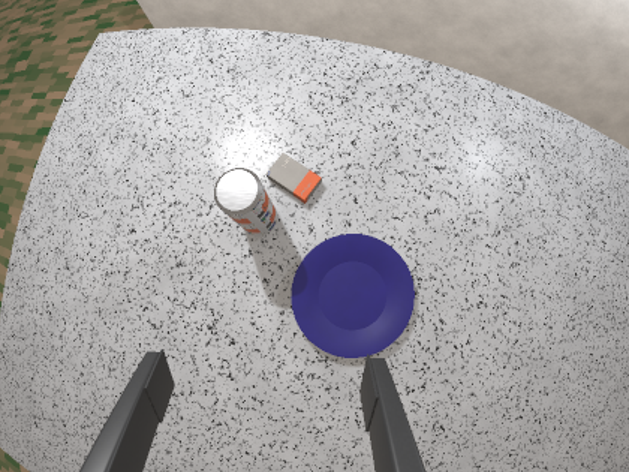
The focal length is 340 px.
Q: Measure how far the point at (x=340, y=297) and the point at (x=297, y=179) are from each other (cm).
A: 17.3 centimetres
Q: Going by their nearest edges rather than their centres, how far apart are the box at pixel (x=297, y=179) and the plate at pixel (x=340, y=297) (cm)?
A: 6.2 centimetres
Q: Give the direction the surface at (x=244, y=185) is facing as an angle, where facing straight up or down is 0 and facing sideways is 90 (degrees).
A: 0°
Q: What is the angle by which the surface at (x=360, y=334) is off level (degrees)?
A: 22°
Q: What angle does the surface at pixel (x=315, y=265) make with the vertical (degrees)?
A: 69°
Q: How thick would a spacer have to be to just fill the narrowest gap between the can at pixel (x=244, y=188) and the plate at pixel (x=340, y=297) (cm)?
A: 6.1 centimetres
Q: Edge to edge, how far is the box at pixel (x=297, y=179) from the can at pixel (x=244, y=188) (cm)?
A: 2.8 centimetres
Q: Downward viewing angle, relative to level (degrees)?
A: 80°
